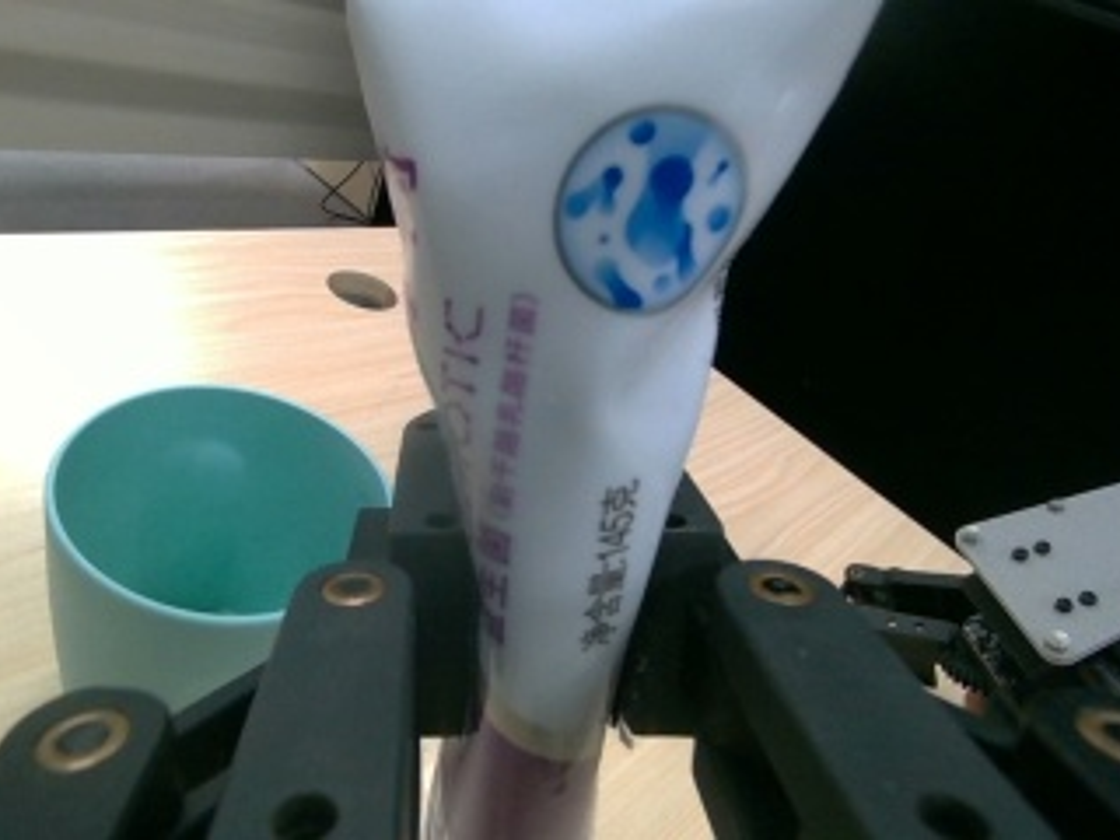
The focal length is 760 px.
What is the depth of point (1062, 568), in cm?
25.0
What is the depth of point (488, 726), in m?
0.083
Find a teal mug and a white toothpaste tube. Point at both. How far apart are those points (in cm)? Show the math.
Teal mug: pixel (211, 484), depth ≈ 24.4 cm
White toothpaste tube: pixel (593, 124), depth ≈ 4.9 cm
Gap across the image ≈ 9.5 cm
Depth gap = 24.4 − 4.9 = 19.5 cm
Straight-line distance = √(gap across the image² + depth gap²) = √(9.5² + 19.5²) = 21.7 cm
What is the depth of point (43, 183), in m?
1.632
